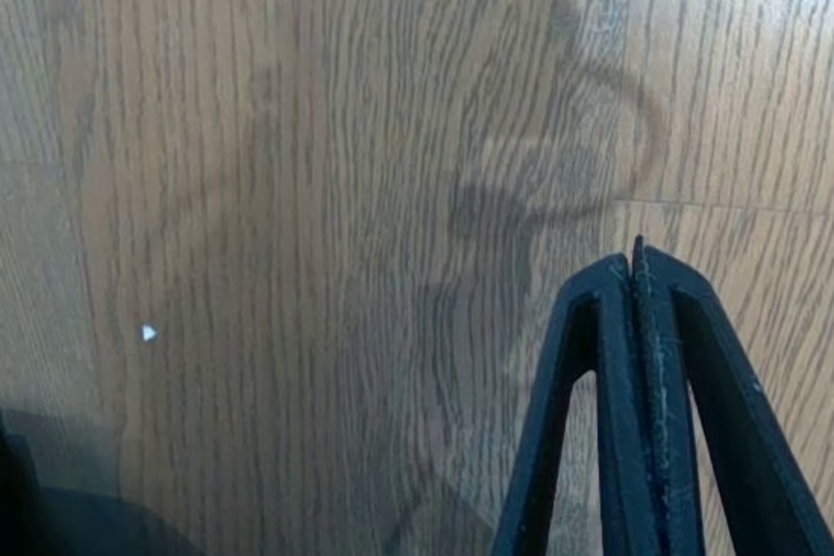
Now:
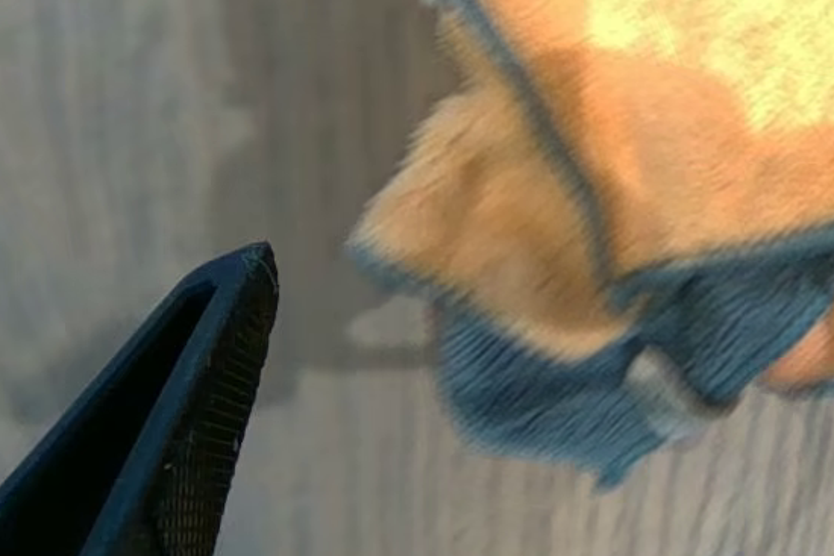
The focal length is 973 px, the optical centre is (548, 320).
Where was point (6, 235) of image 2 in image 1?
out of view
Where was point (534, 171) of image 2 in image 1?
out of view
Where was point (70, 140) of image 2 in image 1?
out of view
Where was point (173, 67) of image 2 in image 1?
out of view
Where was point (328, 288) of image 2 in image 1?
out of view
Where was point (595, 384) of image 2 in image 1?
out of view
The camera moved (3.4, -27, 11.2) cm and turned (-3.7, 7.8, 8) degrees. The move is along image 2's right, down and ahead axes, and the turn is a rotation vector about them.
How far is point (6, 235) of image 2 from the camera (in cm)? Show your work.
In image 1: out of view, so can't triangulate
Estimated depth ≈ 21.2 cm
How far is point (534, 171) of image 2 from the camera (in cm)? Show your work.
In image 1: out of view, so can't triangulate
Estimated depth ≈ 19.0 cm
